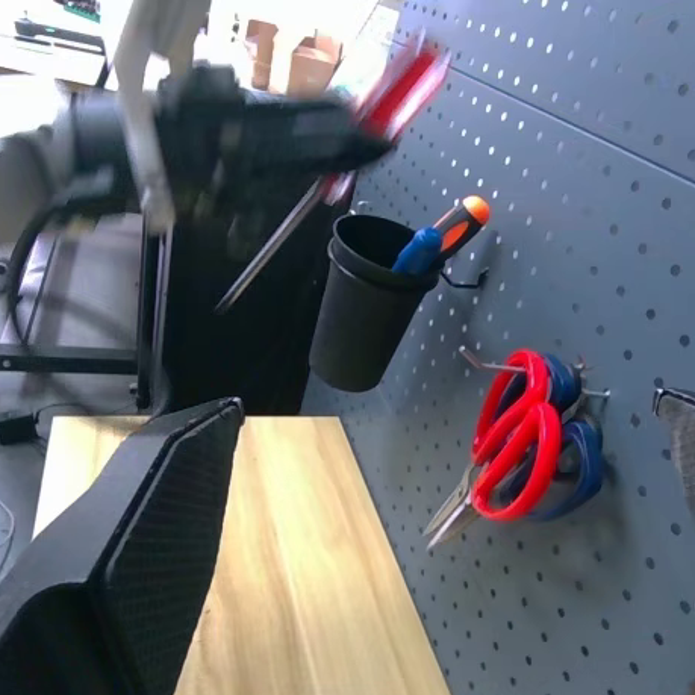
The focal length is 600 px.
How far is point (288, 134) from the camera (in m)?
0.27
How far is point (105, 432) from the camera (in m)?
0.59
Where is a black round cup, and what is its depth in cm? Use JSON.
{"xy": [368, 306], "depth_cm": 41.8}
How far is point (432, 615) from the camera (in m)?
0.47
